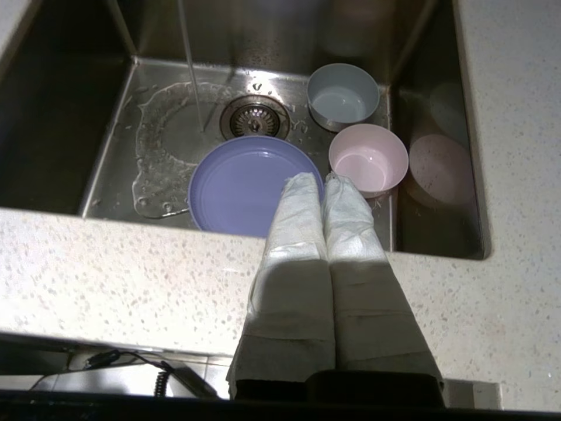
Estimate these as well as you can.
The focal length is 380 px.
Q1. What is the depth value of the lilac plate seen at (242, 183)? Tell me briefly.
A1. Somewhere near 583 mm.

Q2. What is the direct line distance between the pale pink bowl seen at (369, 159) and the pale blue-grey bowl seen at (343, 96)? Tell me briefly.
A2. Just about 130 mm.

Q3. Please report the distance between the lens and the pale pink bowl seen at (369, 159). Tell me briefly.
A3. Close to 603 mm.

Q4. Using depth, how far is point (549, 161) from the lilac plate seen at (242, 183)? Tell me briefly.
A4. Straight line: 389 mm.

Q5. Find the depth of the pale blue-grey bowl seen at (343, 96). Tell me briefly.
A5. 652 mm or so.

